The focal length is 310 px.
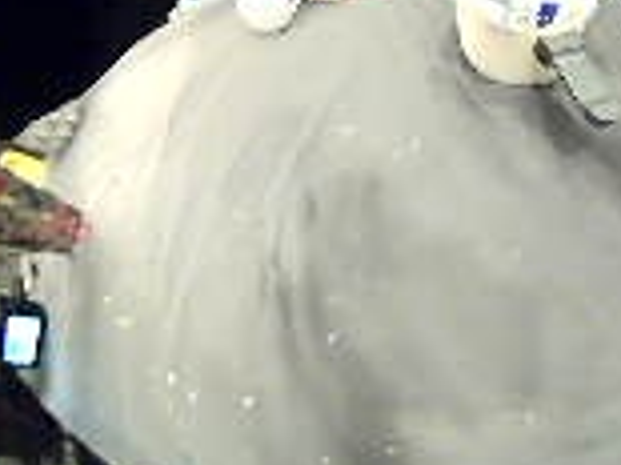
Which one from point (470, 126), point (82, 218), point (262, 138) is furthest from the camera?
point (82, 218)

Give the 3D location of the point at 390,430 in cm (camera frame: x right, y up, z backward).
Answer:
(5.6, -14.8, -20.5)

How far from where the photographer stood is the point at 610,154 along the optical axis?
173 millimetres

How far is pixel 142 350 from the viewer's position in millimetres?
309

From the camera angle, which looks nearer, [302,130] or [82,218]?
[302,130]

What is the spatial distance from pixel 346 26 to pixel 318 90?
94 mm

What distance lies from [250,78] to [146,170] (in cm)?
17.9

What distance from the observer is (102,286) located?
1.176ft

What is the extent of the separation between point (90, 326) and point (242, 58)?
0.403 m

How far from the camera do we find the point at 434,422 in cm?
19.4

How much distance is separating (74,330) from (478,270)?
495 millimetres

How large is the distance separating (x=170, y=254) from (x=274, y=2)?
1.095 feet

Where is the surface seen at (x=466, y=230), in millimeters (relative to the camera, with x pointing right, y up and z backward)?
(116, -1, -214)

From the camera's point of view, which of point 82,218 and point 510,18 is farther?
point 82,218

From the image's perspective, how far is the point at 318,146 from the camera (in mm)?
278

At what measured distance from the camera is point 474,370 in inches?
7.57

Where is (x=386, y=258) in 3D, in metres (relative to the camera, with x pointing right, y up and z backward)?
(0.058, -0.021, -0.233)

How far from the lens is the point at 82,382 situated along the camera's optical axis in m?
0.344

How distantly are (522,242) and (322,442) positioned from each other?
21.6 cm

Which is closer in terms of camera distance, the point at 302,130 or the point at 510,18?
the point at 510,18

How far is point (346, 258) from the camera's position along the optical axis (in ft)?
0.806

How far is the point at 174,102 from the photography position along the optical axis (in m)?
0.384

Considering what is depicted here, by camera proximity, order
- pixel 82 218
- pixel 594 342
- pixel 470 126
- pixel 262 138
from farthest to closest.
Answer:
pixel 82 218 > pixel 262 138 > pixel 470 126 > pixel 594 342
